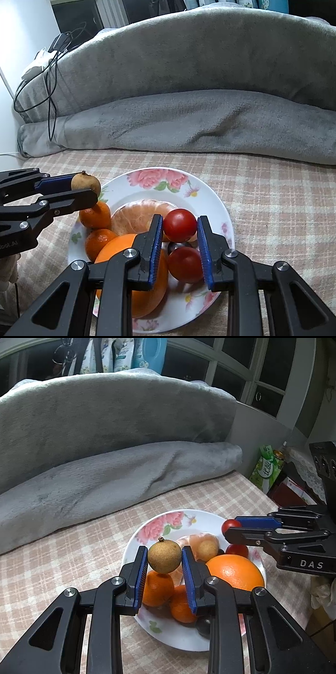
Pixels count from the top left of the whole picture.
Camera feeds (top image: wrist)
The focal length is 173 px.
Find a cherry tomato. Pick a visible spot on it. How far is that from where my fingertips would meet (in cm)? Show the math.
Where the fingertips would meet: at (178, 224), depth ≈ 12.9 cm
Cherry tomato: at (179, 225), depth ≈ 11.3 cm
Ahead = object depth − fingertip depth = 11.3 − 12.9 = -1.6 cm
Right of the fingertips ≈ 0.1 cm
Down from the fingertips ≈ -0.4 cm
Straight-line distance = √(ahead² + right² + down²) = √((-1.6)² + 0.1² + (-0.4)²) = 1.7 cm
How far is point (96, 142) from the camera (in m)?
0.301
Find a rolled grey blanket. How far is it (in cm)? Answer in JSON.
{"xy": [204, 123], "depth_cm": 22.8}
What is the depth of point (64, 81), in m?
0.257
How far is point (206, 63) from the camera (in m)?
0.194
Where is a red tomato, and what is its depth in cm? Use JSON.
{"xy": [185, 264], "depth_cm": 12.0}
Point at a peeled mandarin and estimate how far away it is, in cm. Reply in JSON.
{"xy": [140, 214], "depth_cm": 17.6}
